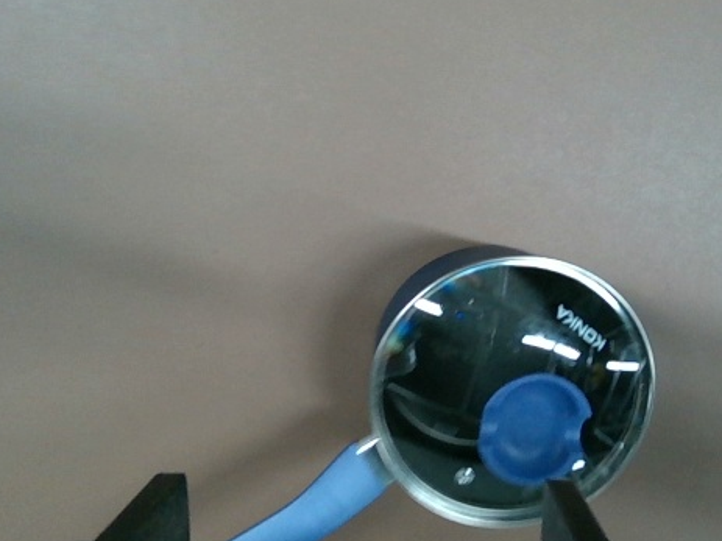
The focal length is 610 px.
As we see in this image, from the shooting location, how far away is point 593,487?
353 mm

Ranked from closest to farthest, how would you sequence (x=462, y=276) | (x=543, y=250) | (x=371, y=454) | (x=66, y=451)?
(x=462, y=276) < (x=371, y=454) < (x=543, y=250) < (x=66, y=451)

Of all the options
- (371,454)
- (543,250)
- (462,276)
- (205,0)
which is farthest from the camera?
(543,250)

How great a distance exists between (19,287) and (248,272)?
6.14 inches

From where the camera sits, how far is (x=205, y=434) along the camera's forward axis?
44.7 centimetres

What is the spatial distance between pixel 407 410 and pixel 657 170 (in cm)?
24.3

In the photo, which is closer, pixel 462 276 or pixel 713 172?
pixel 462 276

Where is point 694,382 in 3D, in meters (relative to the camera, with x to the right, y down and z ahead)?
(0.254, 0.086, 0.440)

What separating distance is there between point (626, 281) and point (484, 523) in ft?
0.652

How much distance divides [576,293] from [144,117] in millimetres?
295

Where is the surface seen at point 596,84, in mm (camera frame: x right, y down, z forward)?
(160, -126, 400)

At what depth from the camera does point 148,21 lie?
1.298 ft

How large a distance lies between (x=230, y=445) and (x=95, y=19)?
301 mm

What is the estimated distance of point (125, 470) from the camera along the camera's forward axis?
0.452 metres

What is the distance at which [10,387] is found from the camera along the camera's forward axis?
1.446 feet

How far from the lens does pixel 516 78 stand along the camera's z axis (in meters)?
0.400

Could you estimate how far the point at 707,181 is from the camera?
1.351ft

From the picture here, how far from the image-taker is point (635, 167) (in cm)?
41.0

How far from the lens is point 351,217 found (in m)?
0.418

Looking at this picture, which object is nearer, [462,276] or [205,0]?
[462,276]

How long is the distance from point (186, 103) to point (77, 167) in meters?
0.084

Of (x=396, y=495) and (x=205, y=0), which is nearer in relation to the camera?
(x=205, y=0)

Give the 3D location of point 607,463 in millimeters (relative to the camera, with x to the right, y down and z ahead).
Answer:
(149, 117, 351)
